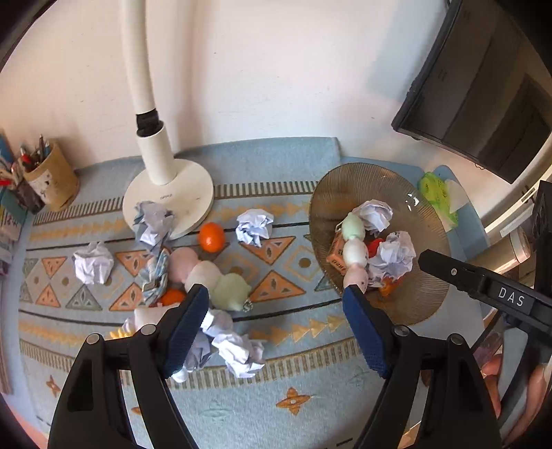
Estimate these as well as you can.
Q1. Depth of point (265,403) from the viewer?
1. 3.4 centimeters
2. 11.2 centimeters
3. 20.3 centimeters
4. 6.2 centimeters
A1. 3

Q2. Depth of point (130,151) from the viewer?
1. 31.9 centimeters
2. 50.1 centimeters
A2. 1

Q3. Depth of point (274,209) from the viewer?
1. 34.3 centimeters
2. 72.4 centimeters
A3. 1

